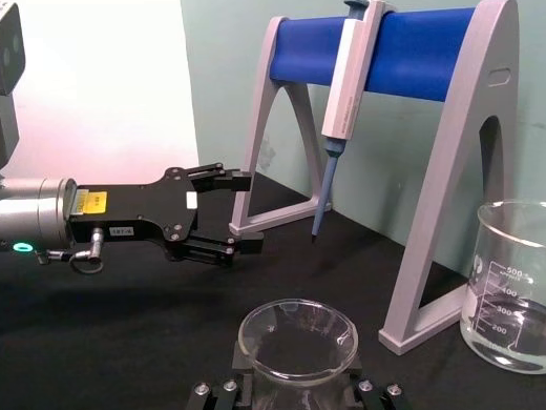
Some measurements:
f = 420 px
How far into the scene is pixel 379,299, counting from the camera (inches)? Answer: 16.6 in.
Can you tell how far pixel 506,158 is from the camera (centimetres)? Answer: 34.5 cm.
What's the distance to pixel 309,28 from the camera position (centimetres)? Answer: 45.1 cm.
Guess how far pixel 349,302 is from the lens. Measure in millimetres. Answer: 418 mm.
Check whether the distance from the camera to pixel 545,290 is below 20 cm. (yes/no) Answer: No.
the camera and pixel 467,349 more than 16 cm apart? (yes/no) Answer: Yes.
